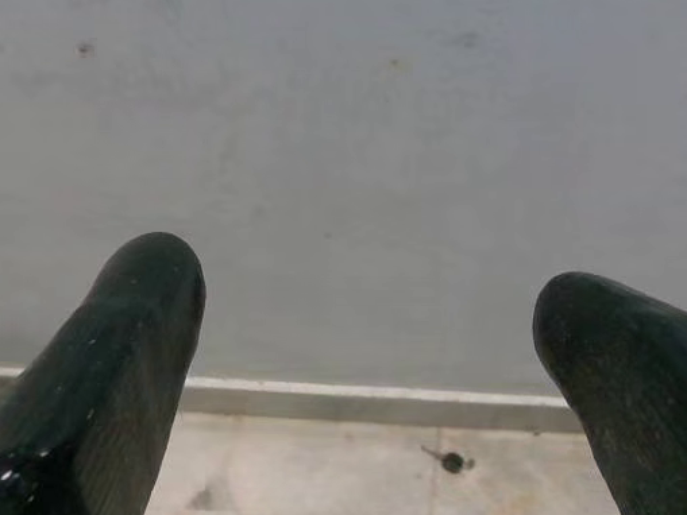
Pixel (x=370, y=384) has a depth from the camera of 36.0 inches.
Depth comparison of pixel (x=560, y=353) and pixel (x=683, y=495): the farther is pixel (x=560, y=353).
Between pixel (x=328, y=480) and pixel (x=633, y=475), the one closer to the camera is pixel (x=633, y=475).
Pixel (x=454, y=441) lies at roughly 37.0 inches from the camera.
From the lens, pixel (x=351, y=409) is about 36.8 inches away.
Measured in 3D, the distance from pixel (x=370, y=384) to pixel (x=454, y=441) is 7.0 inches.
